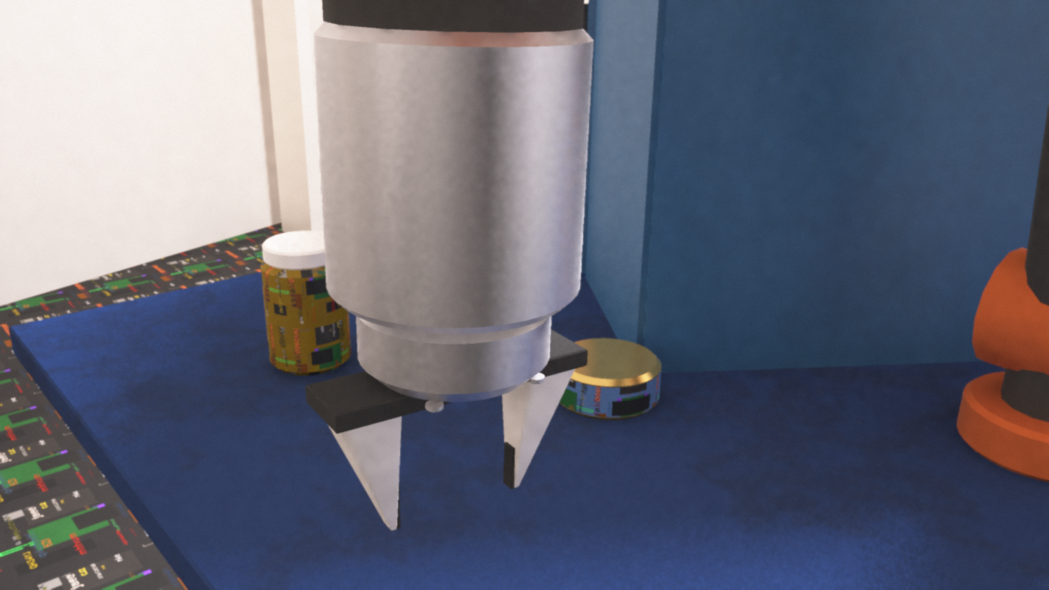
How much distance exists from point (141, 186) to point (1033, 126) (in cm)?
330.5

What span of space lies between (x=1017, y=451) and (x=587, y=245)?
1.553 ft

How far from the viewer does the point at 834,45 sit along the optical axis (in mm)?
669

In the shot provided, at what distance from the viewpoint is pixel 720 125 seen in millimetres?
682

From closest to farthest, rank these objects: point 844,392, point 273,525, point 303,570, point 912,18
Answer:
point 303,570, point 273,525, point 912,18, point 844,392

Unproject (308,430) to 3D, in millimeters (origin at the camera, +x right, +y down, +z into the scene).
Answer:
(-161, 101, 655)

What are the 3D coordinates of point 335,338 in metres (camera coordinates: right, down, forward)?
(-0.158, 0.036, 0.734)

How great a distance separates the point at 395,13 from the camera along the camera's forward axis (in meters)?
0.20

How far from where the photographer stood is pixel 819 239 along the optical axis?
0.73 m

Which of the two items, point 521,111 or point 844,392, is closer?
point 521,111

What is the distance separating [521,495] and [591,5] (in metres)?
0.52

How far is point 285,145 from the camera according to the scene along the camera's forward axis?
145.11 inches

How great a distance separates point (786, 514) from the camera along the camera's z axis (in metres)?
0.56

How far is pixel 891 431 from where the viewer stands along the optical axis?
0.67m

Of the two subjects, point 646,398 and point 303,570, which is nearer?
point 303,570

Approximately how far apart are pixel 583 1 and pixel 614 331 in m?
0.63

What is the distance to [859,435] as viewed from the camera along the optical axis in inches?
25.94
